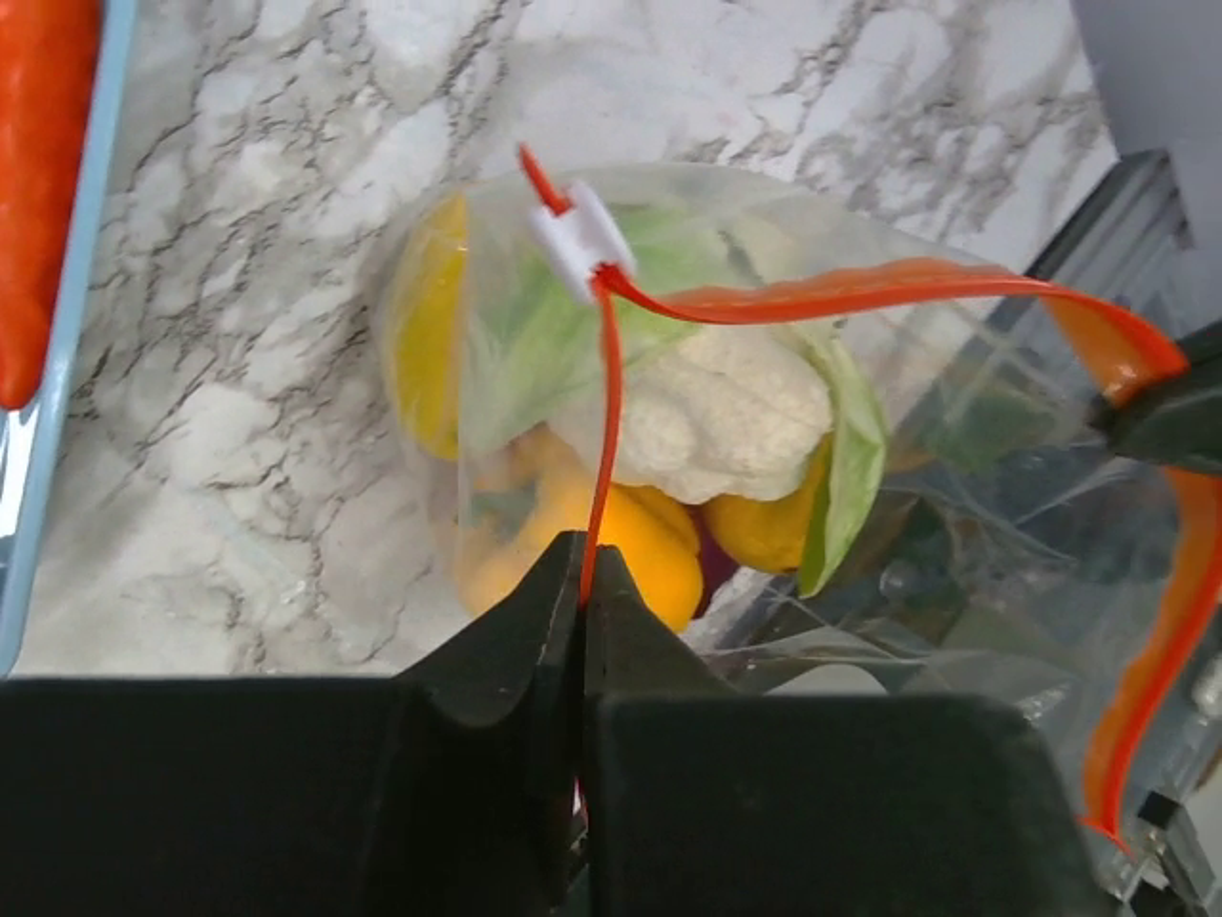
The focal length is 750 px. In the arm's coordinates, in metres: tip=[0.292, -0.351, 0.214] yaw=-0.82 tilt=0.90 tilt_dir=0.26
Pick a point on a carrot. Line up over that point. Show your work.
Carrot: pixel (48, 37)
Spot straight below the gripper: (371, 468)
Gap right in the image: about -0.095 m
Gap up in the image: about 0.134 m
Image right, in the arm's axes = (cos(yaw), sin(yaw)) = (cos(-0.82), sin(-0.82)) = (0.682, -0.731)
Image up, in the arm's axes = (-sin(yaw), cos(yaw)) = (0.731, 0.682)
Move = gap right * image right + gap up * image up = -0.095 * (0.682, -0.731) + 0.134 * (0.731, 0.682) = (0.033, 0.161) m
New position = tip + move = (0.292, -0.351) + (0.033, 0.161) = (0.325, -0.190) m
Length of the move = sqrt(0.033^2 + 0.161^2) = 0.164 m
Already lined up (within 0.02 m)? 0.164 >= 0.02, so no
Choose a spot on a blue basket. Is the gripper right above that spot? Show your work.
Blue basket: pixel (31, 488)
Spot straight below the gripper: (371, 468)
Gap right in the image: about -0.104 m
Gap up in the image: about 0.009 m, ignoring height (the point only appears below the landing spot because of the viewpoint)
Image right, in the arm's axes = (cos(yaw), sin(yaw)) = (cos(-0.82), sin(-0.82)) = (0.682, -0.731)
Image up, in the arm's axes = (-sin(yaw), cos(yaw)) = (0.731, 0.682)
Move = gap right * image right + gap up * image up = -0.104 * (0.682, -0.731) + 0.009 * (0.731, 0.682) = (-0.064, 0.082) m
New position = tip + move = (0.292, -0.351) + (-0.064, 0.082) = (0.228, -0.269) m
Length of the move = sqrt((-0.064)^2 + 0.082^2) = 0.104 m
Lined up (within 0.02 m)? 0.104 >= 0.02, so no
